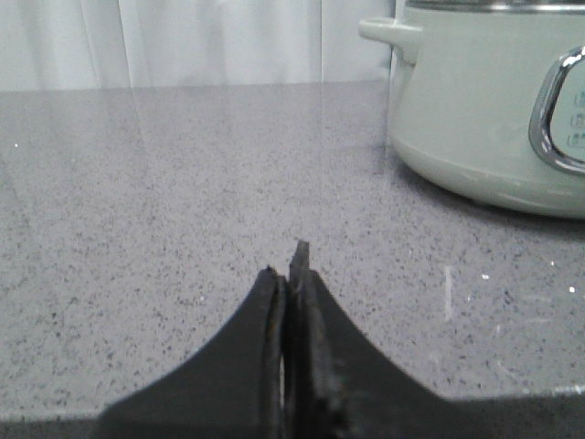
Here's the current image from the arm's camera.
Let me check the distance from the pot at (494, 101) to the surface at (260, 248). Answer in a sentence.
From the pot at (494, 101) to the surface at (260, 248) it is 6.8 inches.
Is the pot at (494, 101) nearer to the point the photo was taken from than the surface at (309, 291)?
No
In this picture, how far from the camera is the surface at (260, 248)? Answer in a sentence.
Seen from the camera, the surface at (260, 248) lies at a depth of 11.3 inches.
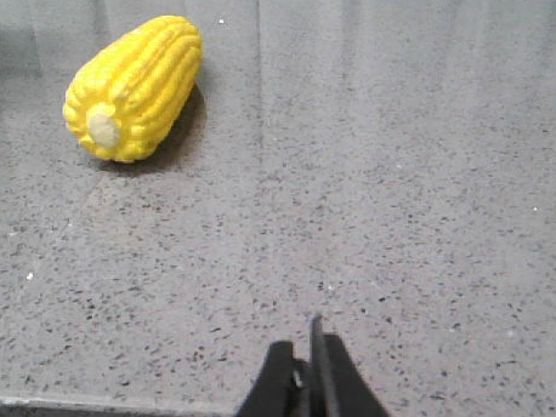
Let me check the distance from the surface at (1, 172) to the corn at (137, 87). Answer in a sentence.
From the surface at (1, 172) to the corn at (137, 87) it is 3.2 inches.
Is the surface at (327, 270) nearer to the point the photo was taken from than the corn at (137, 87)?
Yes
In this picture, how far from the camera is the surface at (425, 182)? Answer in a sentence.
Seen from the camera, the surface at (425, 182) lies at a depth of 11.7 inches.
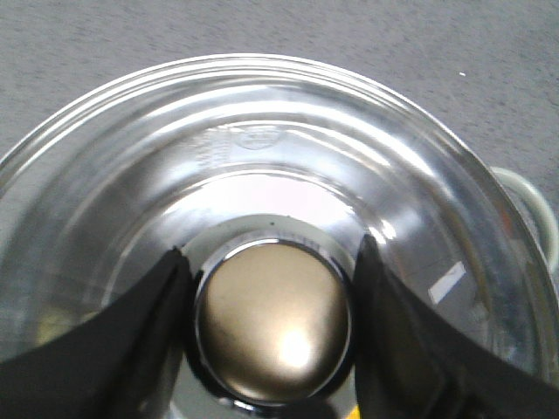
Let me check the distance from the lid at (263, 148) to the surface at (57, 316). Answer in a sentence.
From the lid at (263, 148) to the surface at (57, 316) it is 4.1 inches.
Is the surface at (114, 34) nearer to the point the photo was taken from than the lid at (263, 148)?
No
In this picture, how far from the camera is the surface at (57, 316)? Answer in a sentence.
Seen from the camera, the surface at (57, 316) lies at a depth of 6.5 inches.
